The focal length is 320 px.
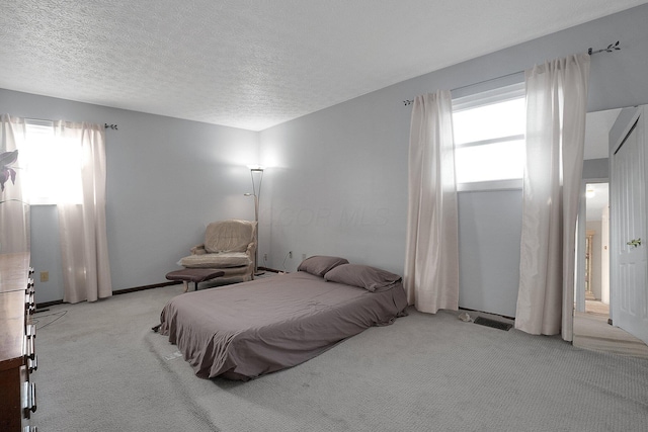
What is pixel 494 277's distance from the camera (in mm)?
3051

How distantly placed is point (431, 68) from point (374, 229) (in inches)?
74.9

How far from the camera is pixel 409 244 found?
3.44 m

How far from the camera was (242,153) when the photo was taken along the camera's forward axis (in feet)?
18.6

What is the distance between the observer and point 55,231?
396 cm

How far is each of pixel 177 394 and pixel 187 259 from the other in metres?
2.74

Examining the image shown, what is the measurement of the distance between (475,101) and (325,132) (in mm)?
2070

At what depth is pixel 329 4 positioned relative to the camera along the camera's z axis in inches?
88.4

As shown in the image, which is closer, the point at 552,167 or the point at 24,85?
the point at 552,167

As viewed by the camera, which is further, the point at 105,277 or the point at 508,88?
the point at 105,277

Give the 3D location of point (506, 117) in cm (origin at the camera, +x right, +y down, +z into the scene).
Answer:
(173, -93, 302)

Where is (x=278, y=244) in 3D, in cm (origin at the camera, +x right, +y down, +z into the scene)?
(-77, 49, 548)

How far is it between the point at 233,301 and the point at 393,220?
2.03 metres

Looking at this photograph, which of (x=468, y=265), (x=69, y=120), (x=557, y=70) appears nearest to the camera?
(x=557, y=70)

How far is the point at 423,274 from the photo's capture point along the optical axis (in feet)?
10.9

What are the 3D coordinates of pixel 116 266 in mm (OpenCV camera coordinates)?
(-2854, 698, 4395)

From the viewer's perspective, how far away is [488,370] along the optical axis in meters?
2.16

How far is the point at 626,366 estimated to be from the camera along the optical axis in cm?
217

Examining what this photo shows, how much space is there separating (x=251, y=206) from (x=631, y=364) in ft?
16.9

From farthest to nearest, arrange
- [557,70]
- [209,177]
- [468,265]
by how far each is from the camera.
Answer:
[209,177]
[468,265]
[557,70]

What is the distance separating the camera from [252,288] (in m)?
3.27

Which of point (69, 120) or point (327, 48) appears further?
point (69, 120)

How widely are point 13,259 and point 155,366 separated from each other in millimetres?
1508
